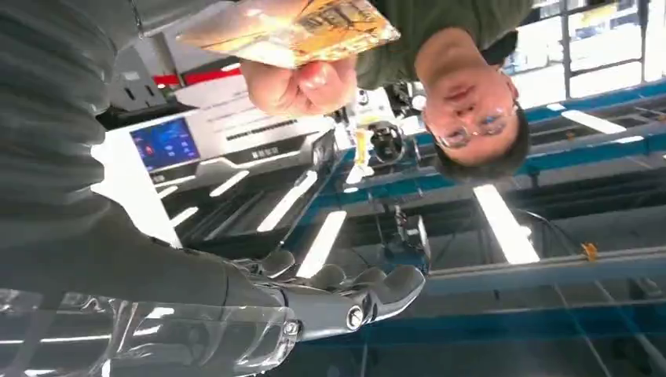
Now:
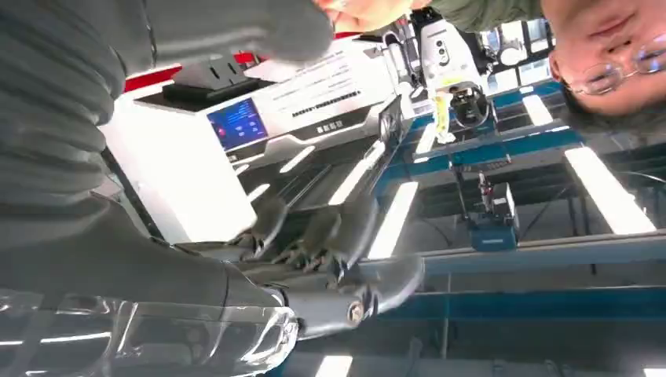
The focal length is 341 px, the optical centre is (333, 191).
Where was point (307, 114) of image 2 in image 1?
[242, 138]
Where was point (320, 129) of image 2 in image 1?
[255, 154]
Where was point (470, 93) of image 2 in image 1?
[387, 132]
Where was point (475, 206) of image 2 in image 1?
[393, 236]
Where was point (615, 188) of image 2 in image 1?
[511, 222]
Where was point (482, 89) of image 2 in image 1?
[398, 128]
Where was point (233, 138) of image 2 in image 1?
[162, 158]
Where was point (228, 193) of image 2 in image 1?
[147, 216]
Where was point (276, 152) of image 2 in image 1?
[207, 175]
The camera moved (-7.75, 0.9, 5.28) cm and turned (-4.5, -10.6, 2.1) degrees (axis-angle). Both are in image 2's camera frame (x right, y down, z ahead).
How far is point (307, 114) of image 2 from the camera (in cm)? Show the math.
In image 1: (242, 138)
Lens distortion: small
With the camera's turn undone = (242, 138) rotated by (4.5, 10.6, -2.1) degrees = (304, 114)
Shift in x = 304 - 307 = -3 px, too small to triangulate
Depth ~ 876.2 cm
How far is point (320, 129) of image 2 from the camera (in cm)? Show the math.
In image 1: (255, 154)
Lens distortion: small
With the camera's turn undone = (255, 154) rotated by (4.5, 10.6, -2.1) degrees = (317, 130)
Shift in x = 317 - 320 = -3 px, too small to triangulate
Depth ~ 880.4 cm
